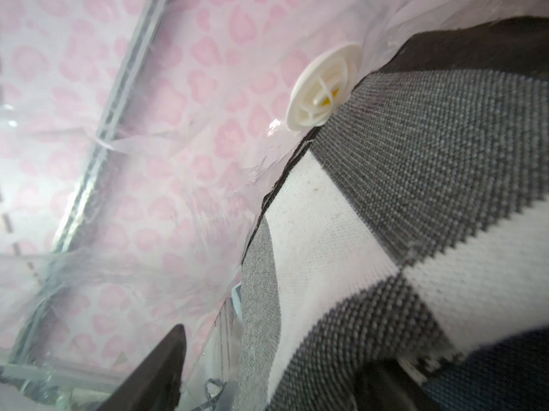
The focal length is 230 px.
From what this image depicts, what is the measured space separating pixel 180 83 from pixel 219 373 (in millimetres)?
575

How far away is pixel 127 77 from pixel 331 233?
500mm

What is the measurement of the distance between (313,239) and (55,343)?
768mm

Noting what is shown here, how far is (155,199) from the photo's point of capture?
534 millimetres

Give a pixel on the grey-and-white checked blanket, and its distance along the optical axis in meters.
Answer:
[438, 185], 0.098 meters

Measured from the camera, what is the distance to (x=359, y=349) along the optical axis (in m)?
0.08

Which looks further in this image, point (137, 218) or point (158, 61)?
point (137, 218)

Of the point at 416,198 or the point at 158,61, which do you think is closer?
the point at 416,198

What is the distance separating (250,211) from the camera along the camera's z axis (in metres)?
0.58

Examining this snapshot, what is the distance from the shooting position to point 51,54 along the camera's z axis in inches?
16.67

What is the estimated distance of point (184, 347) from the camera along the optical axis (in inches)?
3.64

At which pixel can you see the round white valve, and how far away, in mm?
[324, 89], 120 mm

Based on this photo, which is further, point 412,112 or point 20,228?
point 20,228

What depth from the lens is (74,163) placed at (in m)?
0.47

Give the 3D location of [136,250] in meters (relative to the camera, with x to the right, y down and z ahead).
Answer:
(-0.340, 0.105, 0.553)

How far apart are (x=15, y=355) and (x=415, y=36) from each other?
893 mm

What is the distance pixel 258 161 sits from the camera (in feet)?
1.83

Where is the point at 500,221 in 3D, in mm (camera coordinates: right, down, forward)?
(72, 5, 76)

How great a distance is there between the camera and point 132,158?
1.637 feet
